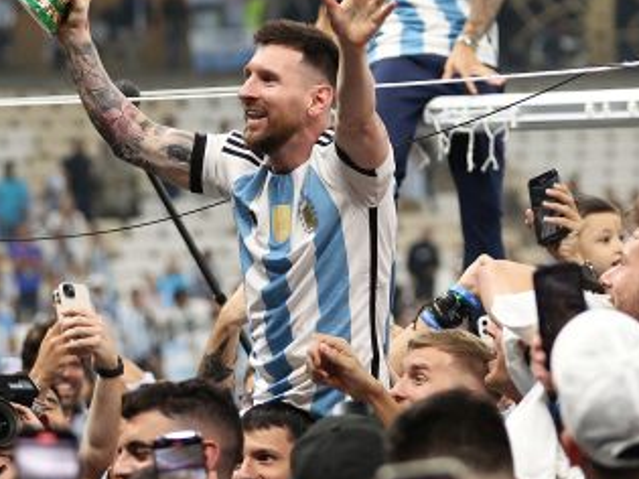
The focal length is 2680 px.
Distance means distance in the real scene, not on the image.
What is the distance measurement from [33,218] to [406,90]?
17599 mm

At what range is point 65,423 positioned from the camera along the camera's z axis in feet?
23.6

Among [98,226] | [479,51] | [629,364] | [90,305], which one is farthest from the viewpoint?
[98,226]

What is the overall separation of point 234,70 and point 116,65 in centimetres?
147

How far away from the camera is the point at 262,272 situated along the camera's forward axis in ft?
23.9

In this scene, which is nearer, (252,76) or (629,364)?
(629,364)

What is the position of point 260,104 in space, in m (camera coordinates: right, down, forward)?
(-0.15, -0.36, 7.07)

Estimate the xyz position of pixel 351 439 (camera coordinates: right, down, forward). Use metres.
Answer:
(0.06, 0.37, 4.93)

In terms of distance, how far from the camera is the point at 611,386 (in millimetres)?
4190

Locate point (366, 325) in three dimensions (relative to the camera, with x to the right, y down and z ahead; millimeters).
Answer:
(125, 231, 7219)

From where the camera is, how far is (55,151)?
29.3 m

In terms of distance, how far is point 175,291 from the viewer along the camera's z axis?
24915mm

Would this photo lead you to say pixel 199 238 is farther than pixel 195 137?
Yes

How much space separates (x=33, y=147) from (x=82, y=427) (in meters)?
21.8

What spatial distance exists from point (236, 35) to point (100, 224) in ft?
15.3

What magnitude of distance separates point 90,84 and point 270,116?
1016mm

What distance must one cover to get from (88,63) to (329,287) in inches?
47.1

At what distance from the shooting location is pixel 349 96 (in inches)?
262

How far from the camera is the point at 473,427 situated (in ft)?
15.1

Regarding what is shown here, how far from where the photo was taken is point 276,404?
270 inches

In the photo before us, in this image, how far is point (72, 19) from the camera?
786 cm

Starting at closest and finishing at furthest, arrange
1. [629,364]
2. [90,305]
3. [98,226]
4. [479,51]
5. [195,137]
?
[629,364] < [90,305] < [195,137] < [479,51] < [98,226]
